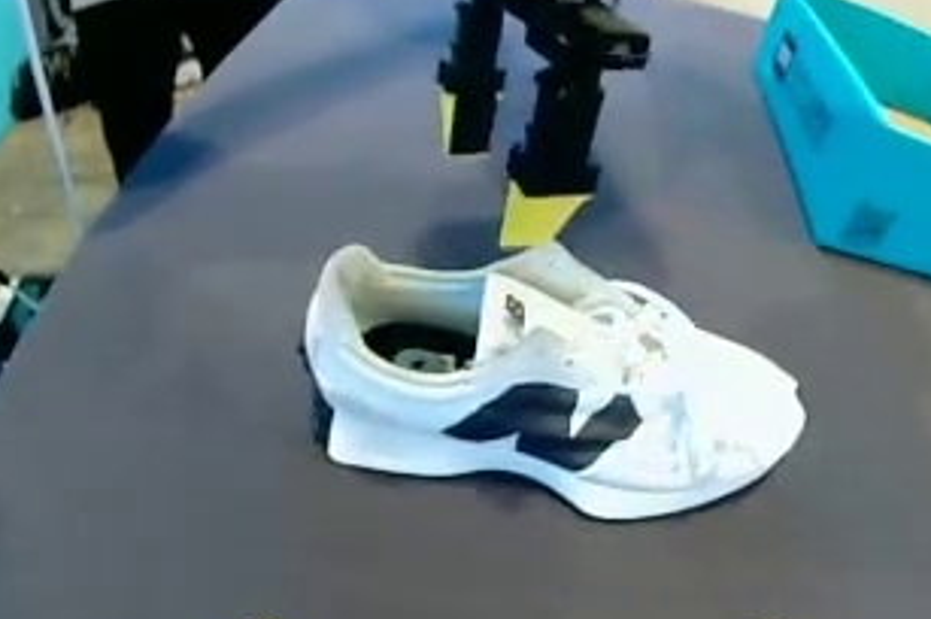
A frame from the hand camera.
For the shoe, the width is 5.0 in.
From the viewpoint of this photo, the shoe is 12.1 in away.
